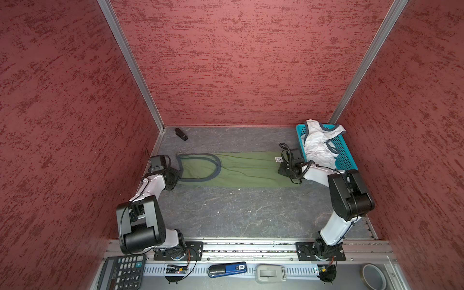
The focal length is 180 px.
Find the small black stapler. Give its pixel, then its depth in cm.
(178, 131), 117.1 cm
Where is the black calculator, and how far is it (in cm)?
(118, 271), 68.4 cm
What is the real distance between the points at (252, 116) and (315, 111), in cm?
42.8
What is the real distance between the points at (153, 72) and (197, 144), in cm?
47.9
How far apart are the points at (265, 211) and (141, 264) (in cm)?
57.2
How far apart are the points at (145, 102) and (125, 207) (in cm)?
80.9
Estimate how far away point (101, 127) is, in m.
0.724
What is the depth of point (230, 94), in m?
1.061
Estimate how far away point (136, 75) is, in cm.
95.0
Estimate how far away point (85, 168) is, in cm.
64.6
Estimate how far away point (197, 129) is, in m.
1.230
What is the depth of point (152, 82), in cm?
100.7
